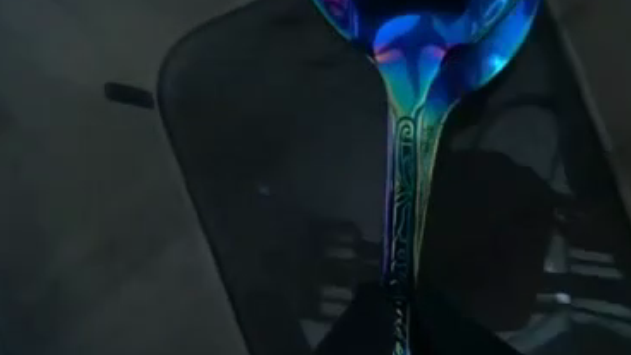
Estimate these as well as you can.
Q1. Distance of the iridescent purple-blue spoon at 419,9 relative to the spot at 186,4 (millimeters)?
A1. 117

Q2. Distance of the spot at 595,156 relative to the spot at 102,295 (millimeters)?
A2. 161

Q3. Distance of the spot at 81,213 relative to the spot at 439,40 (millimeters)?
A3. 146

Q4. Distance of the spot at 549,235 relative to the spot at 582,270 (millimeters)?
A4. 13

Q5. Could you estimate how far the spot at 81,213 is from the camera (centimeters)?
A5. 19.1

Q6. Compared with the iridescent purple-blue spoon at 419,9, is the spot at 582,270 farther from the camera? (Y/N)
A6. Y

